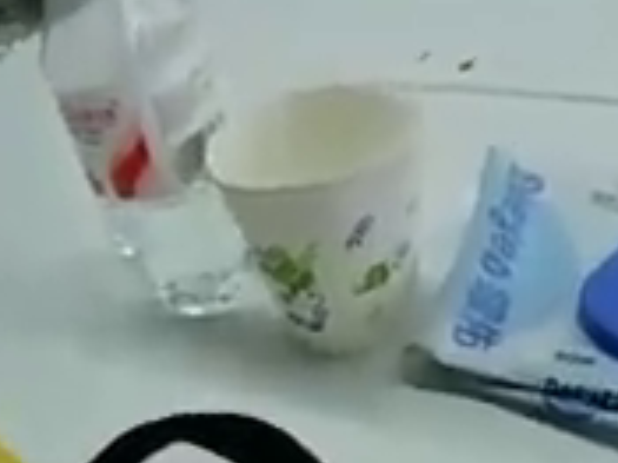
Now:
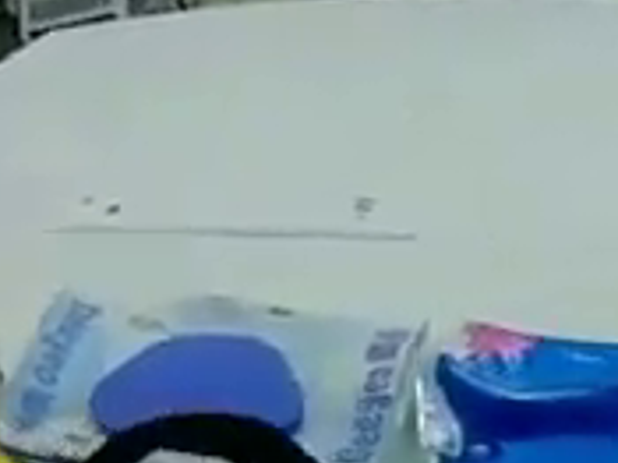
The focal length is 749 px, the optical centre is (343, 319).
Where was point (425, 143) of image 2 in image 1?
out of view
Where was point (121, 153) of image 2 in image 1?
[437, 9]
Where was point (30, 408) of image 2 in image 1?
[484, 311]
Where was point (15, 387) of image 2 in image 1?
[459, 279]
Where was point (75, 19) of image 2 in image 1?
out of view
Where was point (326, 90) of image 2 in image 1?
out of view
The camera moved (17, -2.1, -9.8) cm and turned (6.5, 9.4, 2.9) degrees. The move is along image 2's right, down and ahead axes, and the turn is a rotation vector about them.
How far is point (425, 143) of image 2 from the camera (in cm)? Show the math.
Same point in image 1: out of view, so can't triangulate
Depth ≈ 56.4 cm
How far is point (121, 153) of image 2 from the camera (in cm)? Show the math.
Same point in image 1: (437, 9)
Lens distortion: too large to triangulate
Depth ≈ 63.8 cm
